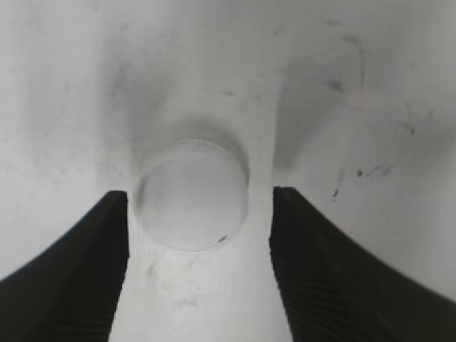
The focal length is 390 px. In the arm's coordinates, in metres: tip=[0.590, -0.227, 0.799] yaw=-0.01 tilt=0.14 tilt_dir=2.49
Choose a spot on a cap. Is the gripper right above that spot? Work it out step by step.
Cap: pixel (190, 194)
Going straight down, the gripper lands at: (202, 205)
Gap right in the image ≈ -0.003 m
Gap up in the image ≈ 0.004 m
Image right, in the arm's axes = (cos(yaw), sin(yaw)) = (cos(-0.01), sin(-0.01)) = (1.000, -0.010)
Image up, in the arm's axes = (-sin(yaw), cos(yaw)) = (0.010, 1.000)
Move = gap right × image right + gap up × image up = -0.003 × (1.000, -0.010) + 0.004 × (0.010, 1.000) = (-0.003, 0.004) m
Goal = tip + move = (0.590, -0.227) + (-0.003, 0.004) = (0.587, -0.223) m
Distance to move = √((-0.003)² + 0.004²) = 0.005 m
Lined up (within 0.02 m)? 0.005 < 0.02, so yes
